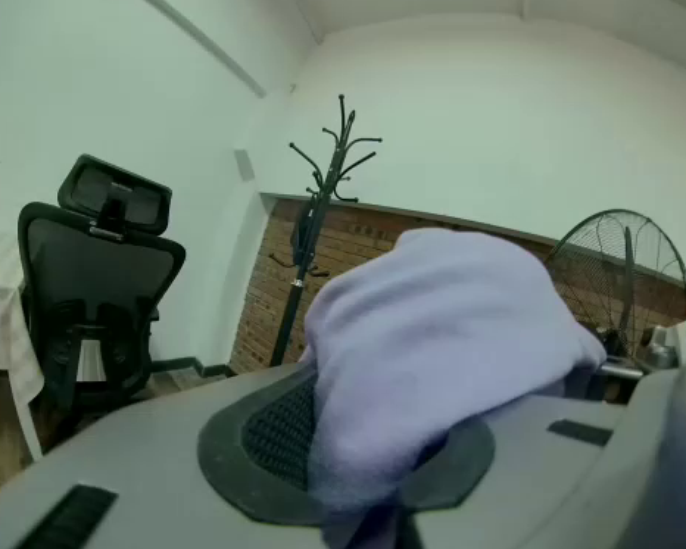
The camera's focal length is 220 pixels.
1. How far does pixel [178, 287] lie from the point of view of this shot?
47.9 in
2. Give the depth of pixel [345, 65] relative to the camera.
48.2 in
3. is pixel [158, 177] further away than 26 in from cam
yes
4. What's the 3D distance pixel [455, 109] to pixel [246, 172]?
52.4 in
